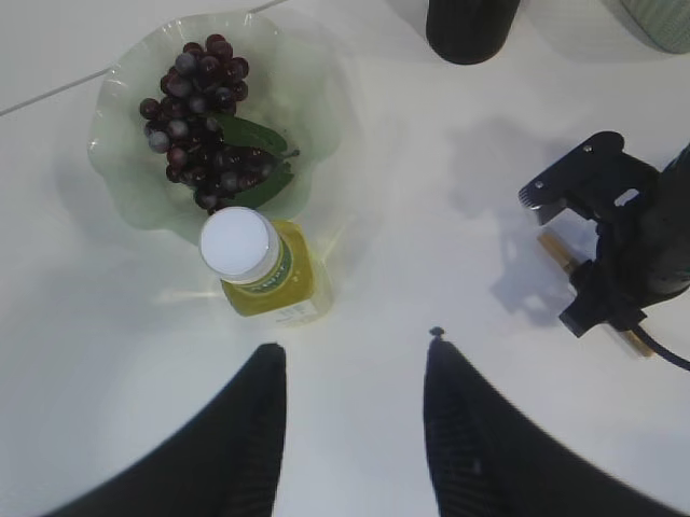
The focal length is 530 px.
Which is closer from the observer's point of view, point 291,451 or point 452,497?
point 452,497

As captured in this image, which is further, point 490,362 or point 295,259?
point 490,362

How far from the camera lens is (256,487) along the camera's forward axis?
8.9cm

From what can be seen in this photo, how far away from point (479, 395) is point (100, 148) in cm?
46.0

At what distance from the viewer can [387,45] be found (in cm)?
53.3

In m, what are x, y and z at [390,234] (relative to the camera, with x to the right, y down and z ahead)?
(0.042, -0.006, 0.486)

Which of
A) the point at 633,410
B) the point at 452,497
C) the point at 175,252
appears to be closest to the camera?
the point at 452,497

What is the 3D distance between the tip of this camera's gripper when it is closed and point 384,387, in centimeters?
34.8

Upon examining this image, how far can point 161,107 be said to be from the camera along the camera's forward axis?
0.472m

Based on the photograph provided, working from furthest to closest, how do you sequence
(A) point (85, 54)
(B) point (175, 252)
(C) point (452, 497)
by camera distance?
(A) point (85, 54)
(B) point (175, 252)
(C) point (452, 497)

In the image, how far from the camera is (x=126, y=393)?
18.42 inches

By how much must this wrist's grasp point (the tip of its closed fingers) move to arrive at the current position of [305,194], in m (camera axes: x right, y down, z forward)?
(-0.036, -0.071, 0.332)

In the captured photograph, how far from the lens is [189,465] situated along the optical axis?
0.072 meters

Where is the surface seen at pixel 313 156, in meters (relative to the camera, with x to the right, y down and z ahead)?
(-0.028, -0.074, 0.465)

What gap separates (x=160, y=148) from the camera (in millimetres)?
456

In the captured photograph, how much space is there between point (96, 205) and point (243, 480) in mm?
492

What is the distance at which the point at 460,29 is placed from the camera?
47.2 centimetres

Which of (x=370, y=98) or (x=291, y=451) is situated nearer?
(x=291, y=451)

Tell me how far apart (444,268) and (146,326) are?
0.898 ft

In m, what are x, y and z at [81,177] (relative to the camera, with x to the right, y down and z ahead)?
(-0.256, -0.062, 0.519)

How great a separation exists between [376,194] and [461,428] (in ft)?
1.359

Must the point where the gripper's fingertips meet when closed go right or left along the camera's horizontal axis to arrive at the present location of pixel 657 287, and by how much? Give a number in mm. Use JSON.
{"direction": "right", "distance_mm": 196}

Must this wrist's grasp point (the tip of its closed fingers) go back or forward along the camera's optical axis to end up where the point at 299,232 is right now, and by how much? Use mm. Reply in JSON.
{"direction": "forward", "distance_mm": 241}

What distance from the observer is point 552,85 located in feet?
1.677

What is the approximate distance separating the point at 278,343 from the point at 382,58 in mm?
295

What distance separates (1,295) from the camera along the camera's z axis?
0.496 metres

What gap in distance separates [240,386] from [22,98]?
0.571 meters
